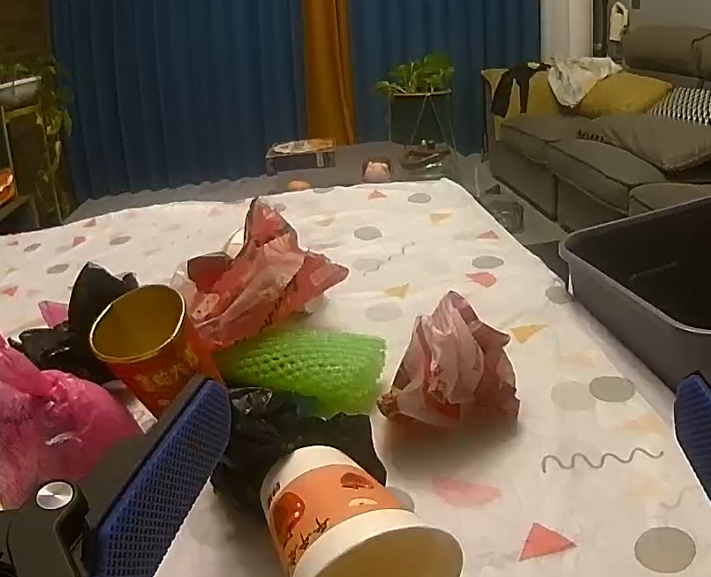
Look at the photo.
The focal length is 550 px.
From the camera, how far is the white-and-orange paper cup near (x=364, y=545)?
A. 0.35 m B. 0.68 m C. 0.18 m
C
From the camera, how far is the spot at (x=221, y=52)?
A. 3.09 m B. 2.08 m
A
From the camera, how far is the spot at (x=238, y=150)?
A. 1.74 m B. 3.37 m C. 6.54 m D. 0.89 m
B
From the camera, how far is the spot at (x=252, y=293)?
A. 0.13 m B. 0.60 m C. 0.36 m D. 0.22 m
C
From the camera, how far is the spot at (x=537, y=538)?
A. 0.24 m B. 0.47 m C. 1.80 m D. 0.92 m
A
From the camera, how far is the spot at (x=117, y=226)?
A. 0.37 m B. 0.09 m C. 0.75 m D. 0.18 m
C
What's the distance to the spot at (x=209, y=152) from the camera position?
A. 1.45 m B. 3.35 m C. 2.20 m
B
